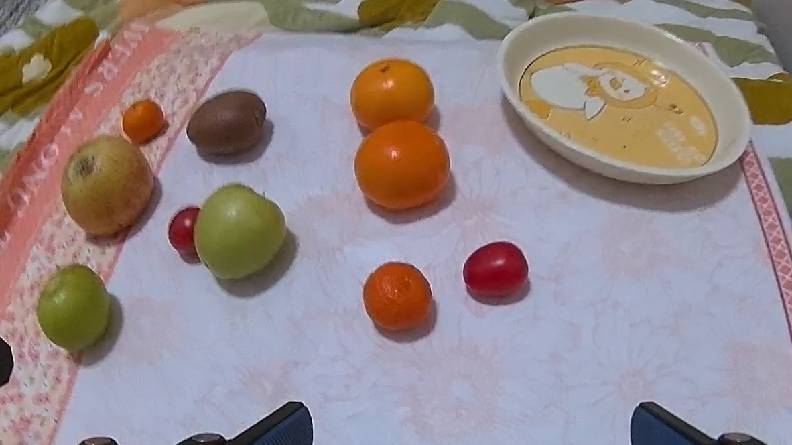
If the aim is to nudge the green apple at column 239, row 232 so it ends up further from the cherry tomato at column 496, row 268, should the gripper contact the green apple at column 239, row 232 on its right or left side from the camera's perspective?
right
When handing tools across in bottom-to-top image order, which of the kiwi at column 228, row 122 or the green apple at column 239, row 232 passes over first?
the green apple
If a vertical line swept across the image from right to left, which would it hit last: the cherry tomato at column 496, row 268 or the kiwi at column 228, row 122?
the kiwi
